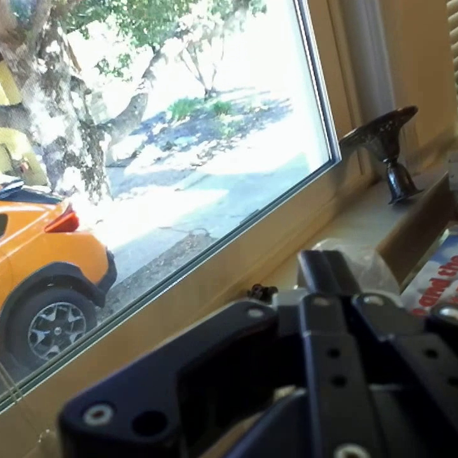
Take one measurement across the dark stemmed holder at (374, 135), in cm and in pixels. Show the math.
Actual span ~ 9.5 cm
Edge pixels: (374, 119), (410, 196)
Span in the image = sqrt((410 - 374)**2 + (196 - 119)**2) = 85 px
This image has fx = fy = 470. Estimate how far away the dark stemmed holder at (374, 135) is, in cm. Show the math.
Depth = focal length * actual span / span in the image = 470 * 9.5 / 85 = 52.5 cm
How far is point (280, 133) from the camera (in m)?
0.543
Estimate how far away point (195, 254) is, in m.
0.462
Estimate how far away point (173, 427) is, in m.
0.086
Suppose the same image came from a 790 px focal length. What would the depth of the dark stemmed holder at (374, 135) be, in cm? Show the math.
Depth = focal length * actual span / span in the image = 790 * 9.5 / 85 = 88.3 cm
